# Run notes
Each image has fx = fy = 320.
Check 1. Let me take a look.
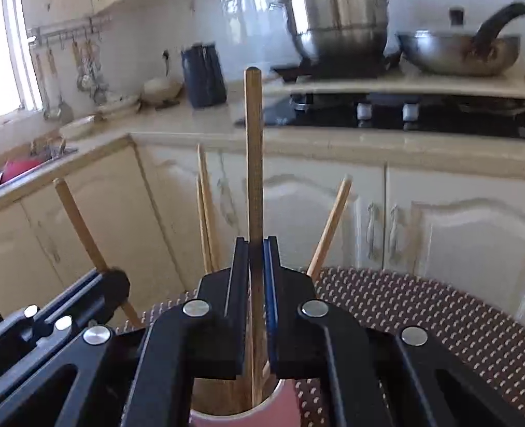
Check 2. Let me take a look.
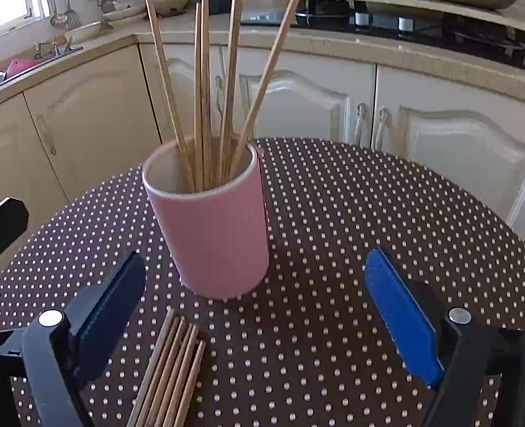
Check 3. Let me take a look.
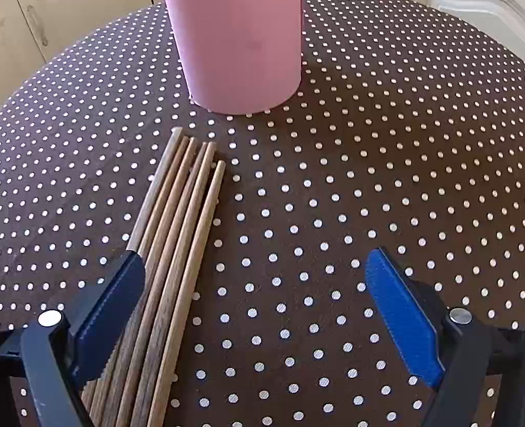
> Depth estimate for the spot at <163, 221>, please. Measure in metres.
The spot at <163, 221> sits about 0.154m away.
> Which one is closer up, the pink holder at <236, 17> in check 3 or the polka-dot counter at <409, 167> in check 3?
The pink holder is nearer the lens.
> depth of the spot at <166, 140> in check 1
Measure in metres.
Looks like 0.887m.
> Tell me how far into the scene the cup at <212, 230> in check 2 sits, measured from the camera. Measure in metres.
Around 0.206m.
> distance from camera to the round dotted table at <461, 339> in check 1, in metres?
The camera is 0.273m from the round dotted table at <461, 339> in check 1.
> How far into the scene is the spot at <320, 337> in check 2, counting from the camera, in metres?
The camera is 0.227m from the spot at <320, 337> in check 2.
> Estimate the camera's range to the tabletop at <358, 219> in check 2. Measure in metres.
0.313m.
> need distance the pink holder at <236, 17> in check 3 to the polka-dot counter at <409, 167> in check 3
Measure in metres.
Best guess: 0.124m.
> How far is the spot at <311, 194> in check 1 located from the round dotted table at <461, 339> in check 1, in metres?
Straight line: 0.461m.
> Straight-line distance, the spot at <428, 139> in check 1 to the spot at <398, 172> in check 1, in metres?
Best guess: 0.082m.
